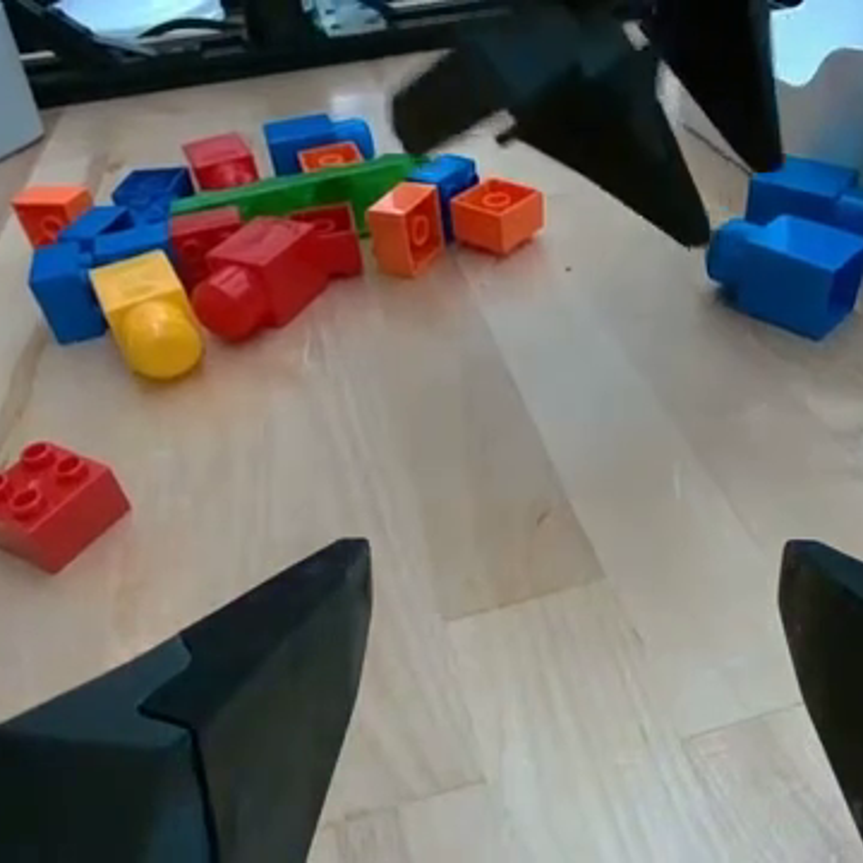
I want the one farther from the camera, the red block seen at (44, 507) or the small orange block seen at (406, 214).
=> the small orange block
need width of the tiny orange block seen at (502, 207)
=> 4.6 cm
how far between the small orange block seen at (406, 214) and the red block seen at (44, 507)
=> 19.1 cm
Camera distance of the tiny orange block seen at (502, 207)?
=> 36.6 cm
